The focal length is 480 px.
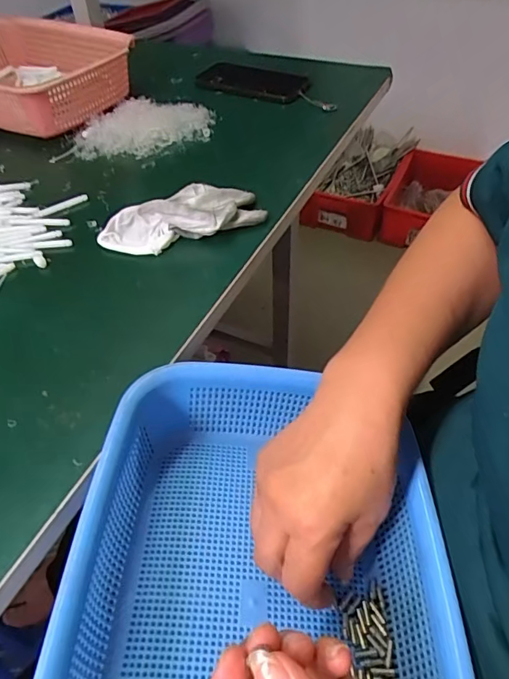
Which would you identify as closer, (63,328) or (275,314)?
(63,328)

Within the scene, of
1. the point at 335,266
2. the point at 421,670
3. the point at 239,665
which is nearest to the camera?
the point at 239,665

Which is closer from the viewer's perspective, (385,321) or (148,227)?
(385,321)

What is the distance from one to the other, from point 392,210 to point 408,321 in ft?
4.302

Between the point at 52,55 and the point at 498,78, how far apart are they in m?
1.335

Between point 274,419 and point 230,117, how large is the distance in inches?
16.73

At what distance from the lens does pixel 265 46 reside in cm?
207.7

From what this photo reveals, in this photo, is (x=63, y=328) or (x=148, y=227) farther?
(x=148, y=227)

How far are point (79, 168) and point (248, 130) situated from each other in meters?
0.222

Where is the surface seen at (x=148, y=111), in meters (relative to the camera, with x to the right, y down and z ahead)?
(-0.134, -0.290, 0.610)

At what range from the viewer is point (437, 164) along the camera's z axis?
5.349ft

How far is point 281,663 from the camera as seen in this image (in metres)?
0.195

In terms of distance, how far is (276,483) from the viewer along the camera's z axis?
28.1cm

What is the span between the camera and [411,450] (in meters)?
0.323

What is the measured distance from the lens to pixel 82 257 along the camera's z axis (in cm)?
45.4

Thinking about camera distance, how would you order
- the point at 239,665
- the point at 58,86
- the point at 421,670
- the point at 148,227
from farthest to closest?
the point at 58,86 → the point at 148,227 → the point at 421,670 → the point at 239,665

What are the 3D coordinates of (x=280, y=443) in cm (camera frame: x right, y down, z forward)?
(1.7, 6.7, 30.7)

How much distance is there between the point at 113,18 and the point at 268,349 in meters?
1.260

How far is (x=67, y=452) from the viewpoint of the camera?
0.316 metres

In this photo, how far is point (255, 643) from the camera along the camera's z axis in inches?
8.36

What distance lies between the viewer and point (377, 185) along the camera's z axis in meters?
1.582

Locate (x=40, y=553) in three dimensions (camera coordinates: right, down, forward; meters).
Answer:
(-0.126, 0.126, 0.282)

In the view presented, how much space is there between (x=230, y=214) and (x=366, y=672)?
14.42 inches
